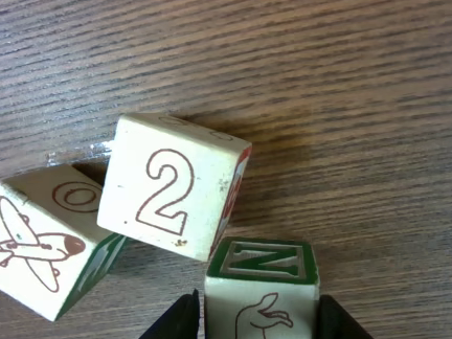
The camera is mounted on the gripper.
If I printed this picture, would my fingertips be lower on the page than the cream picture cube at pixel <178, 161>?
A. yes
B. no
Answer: A
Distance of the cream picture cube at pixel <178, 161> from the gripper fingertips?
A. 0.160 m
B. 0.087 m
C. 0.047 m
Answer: C
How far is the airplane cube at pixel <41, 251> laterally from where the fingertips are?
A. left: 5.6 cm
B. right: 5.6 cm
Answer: A
